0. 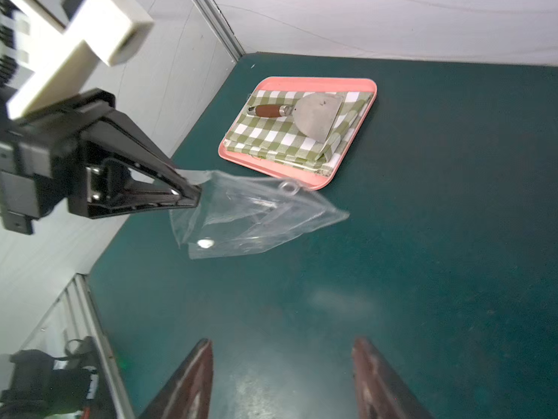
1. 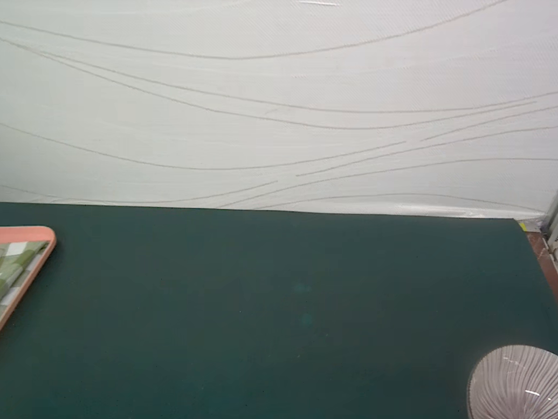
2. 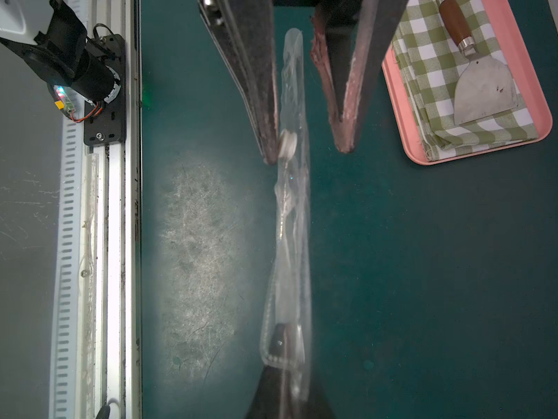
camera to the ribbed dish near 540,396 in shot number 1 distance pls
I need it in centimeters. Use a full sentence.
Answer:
The range from the camera to the ribbed dish near 540,396 in shot number 1 is 30.0 cm.
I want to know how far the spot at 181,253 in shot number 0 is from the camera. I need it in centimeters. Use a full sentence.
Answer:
Seen from the camera, the spot at 181,253 in shot number 0 lies at a depth of 51.8 cm.
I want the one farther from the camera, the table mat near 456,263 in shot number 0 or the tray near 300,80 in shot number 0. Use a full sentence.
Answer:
Between the tray near 300,80 in shot number 0 and the table mat near 456,263 in shot number 0, the one that lies farther from the camera is the tray.
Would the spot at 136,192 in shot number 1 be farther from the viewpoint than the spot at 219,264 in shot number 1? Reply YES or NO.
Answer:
YES.
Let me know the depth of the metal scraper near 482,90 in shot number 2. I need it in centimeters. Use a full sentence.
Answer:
Relative to the camera, the metal scraper near 482,90 in shot number 2 sits at a depth of 36.4 cm.
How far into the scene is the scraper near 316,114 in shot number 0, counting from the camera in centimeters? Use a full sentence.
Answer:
The camera sees the scraper near 316,114 in shot number 0 at a depth of 47.4 cm.
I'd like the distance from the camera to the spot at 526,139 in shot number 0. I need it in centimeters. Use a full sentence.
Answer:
The distance between the lens and the spot at 526,139 in shot number 0 is 32.0 cm.
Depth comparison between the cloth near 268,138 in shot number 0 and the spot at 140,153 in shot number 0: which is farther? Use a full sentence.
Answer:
Measured from the camera, the farther of the cloth near 268,138 in shot number 0 and the spot at 140,153 in shot number 0 is the cloth near 268,138 in shot number 0.
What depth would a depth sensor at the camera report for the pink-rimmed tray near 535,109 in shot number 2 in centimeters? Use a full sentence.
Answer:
From where the picture was taken, the pink-rimmed tray near 535,109 in shot number 2 is about 36.3 cm away.
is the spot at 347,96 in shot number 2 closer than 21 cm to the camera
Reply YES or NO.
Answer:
YES.
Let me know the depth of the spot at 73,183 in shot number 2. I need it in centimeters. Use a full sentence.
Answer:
The depth of the spot at 73,183 in shot number 2 is 42.0 cm.
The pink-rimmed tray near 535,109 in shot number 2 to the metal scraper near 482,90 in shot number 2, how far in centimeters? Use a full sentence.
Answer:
The 3D distance between the pink-rimmed tray near 535,109 in shot number 2 and the metal scraper near 482,90 in shot number 2 comes to 8.9 cm.
